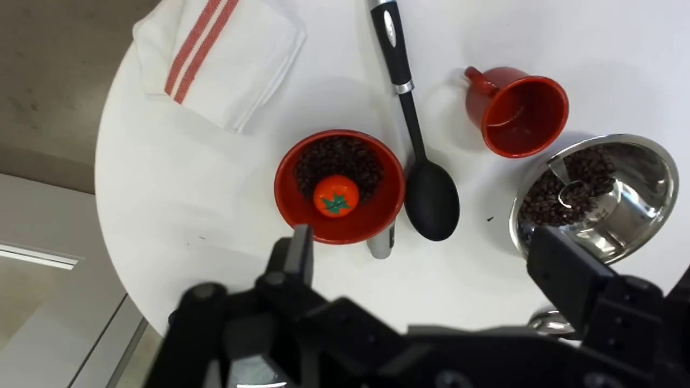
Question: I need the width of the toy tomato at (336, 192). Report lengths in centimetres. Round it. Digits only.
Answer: 6

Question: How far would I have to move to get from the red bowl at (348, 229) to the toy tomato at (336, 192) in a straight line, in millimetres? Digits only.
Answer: 53

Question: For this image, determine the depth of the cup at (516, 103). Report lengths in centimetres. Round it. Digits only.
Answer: 46

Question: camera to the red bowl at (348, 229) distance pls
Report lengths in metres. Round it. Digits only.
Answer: 0.52

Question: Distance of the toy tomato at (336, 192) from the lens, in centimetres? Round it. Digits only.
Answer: 51

